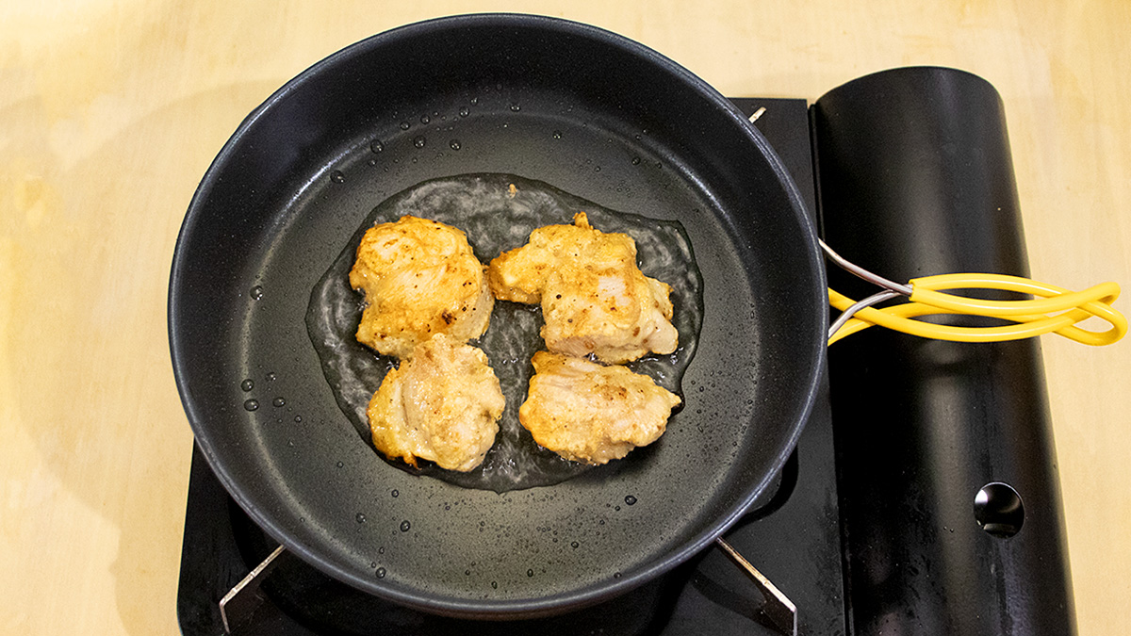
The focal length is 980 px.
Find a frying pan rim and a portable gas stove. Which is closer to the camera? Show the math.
Frying pan rim: at (542, 601), depth: about 34.1 cm
Portable gas stove: at (849, 463), depth: about 41.7 cm
Depths: 34.1 < 41.7
Closer to the camera: frying pan rim
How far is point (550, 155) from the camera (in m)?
0.44
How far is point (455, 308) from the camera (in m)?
0.40
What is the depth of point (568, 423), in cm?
38.3
